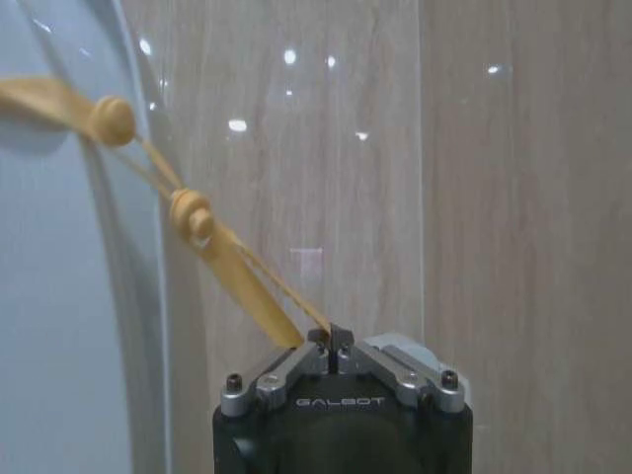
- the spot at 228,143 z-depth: 59.1 cm
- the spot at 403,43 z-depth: 61.6 cm
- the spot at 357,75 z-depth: 61.1 cm
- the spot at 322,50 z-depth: 61.6 cm
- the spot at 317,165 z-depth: 59.0 cm
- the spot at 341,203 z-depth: 58.5 cm
